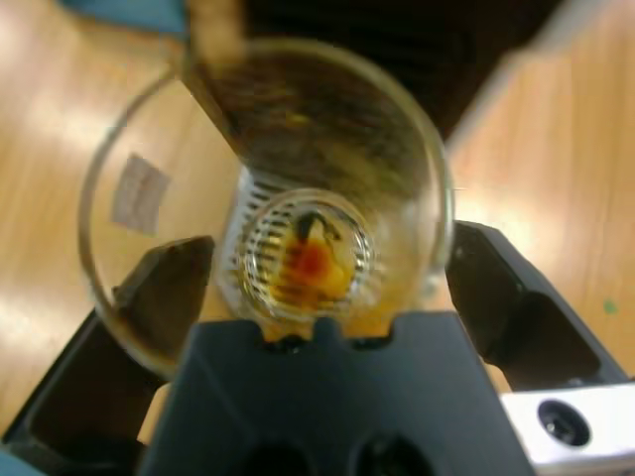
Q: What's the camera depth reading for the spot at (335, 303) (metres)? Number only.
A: 0.13
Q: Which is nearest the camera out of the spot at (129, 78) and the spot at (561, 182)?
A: spot at (561, 182)
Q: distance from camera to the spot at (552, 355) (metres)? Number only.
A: 0.07
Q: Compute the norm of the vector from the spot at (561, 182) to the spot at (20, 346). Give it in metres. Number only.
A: 0.32
